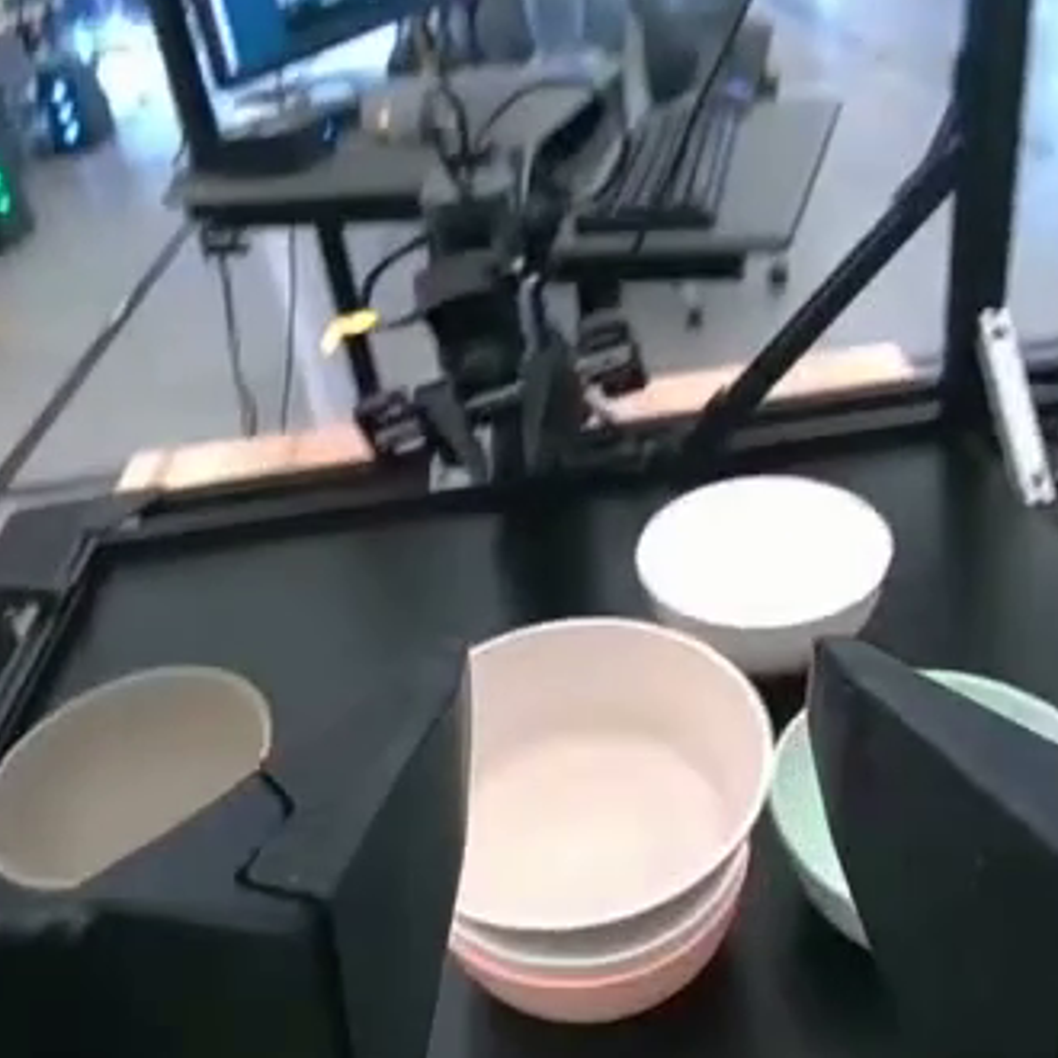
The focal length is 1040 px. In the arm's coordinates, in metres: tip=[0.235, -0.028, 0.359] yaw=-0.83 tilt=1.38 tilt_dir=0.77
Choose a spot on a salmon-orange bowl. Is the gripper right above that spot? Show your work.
Salmon-orange bowl: pixel (617, 710)
Spot straight below the gripper: below the picture
Offset right in the picture ≈ -0.014 m
Offset up in the picture ≈ 0.307 m
Picture right, in the arm's axes = (cos(yaw), sin(yaw)) = (cos(-0.83), sin(-0.83)) = (0.675, -0.738)
Picture up, in the arm's axes = (-sin(yaw), cos(yaw)) = (0.738, 0.675)
Move = offset right × picture right + offset up × picture up = -0.014 × (0.675, -0.738) + 0.307 × (0.738, 0.675) = (0.217, 0.218) m
Goal = tip + move = (0.235, -0.028) + (0.217, 0.218) = (0.452, 0.190) m
Length of the move = √(0.217² + 0.218²) = 0.308 m
Lined up (within 0.02 m)? 0.308 ≥ 0.02, so no
